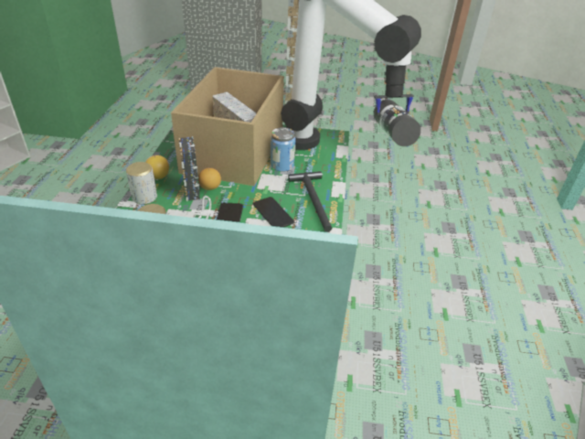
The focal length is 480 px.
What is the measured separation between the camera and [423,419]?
63.74 inches

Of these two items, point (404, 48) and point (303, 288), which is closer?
point (303, 288)

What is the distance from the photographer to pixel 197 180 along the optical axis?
1432 mm

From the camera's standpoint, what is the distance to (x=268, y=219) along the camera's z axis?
140.0 centimetres

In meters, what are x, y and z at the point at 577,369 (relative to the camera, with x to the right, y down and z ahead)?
(1.071, 0.562, 1.798)

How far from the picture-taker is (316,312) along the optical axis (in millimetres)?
870

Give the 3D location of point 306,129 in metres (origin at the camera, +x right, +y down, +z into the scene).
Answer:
(0.051, -0.322, 1.711)

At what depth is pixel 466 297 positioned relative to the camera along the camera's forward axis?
205.8 cm

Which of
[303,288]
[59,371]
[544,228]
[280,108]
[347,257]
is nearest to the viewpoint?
[347,257]

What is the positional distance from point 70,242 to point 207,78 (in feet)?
3.204

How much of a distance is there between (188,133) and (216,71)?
0.371 metres

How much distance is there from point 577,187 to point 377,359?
152.2 cm

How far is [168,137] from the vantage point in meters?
1.764

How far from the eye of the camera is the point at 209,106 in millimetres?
1726

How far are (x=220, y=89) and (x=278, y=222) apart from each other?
662 mm

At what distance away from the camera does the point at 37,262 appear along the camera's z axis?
0.887 m

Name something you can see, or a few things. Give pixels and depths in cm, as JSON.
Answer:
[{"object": "jar", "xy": [282, 149], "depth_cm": 155.7}, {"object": "bottle", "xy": [398, 123], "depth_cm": 140.2}, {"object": "hammer", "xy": [313, 195], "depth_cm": 147.7}, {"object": "phone", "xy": [273, 212], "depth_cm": 142.8}]

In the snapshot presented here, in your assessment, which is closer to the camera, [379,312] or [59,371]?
[59,371]
